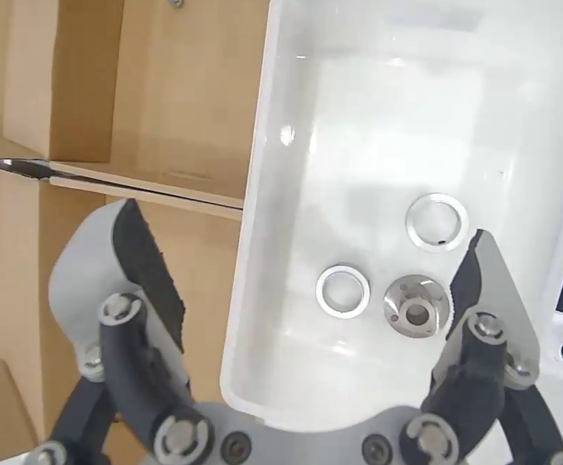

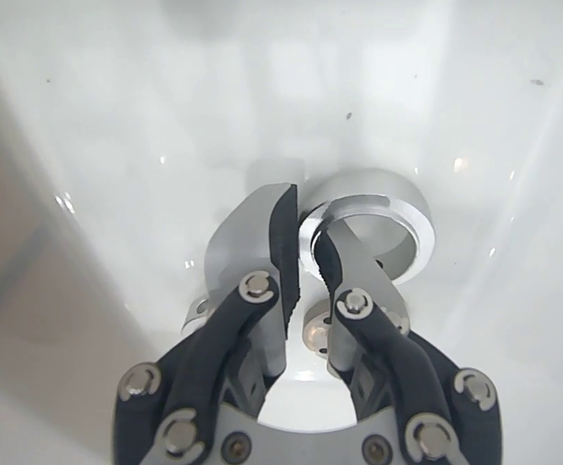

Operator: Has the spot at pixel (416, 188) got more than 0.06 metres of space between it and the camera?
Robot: yes
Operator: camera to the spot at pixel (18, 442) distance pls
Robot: 0.122 metres
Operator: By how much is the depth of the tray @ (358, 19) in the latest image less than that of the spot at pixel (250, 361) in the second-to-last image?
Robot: 0.197 metres
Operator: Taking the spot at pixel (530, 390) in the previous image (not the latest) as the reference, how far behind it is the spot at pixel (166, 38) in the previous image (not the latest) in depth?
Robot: 0.252 metres
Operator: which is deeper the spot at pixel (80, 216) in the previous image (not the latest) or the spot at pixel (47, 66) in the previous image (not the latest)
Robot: the spot at pixel (80, 216) in the previous image (not the latest)
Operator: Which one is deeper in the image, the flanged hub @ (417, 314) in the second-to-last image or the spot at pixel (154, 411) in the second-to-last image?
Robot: the flanged hub @ (417, 314) in the second-to-last image
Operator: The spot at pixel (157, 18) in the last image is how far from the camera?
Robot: 0.086 metres
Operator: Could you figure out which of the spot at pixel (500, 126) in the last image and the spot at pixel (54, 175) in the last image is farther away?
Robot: the spot at pixel (54, 175) in the last image
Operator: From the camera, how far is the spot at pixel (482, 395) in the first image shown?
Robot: 0.067 metres
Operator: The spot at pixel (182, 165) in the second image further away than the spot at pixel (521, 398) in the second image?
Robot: no
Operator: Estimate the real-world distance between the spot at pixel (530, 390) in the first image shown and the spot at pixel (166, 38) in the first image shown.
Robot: 0.385 metres
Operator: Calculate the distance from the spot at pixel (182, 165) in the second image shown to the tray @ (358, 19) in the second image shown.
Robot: 0.073 metres
